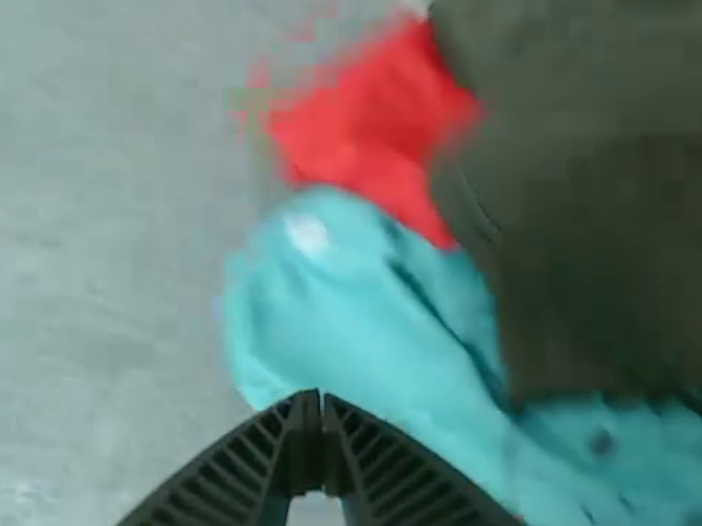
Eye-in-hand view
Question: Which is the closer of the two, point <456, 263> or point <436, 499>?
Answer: point <436, 499>

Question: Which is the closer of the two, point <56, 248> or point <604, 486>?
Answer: point <604, 486>

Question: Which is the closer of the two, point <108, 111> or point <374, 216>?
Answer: point <374, 216>

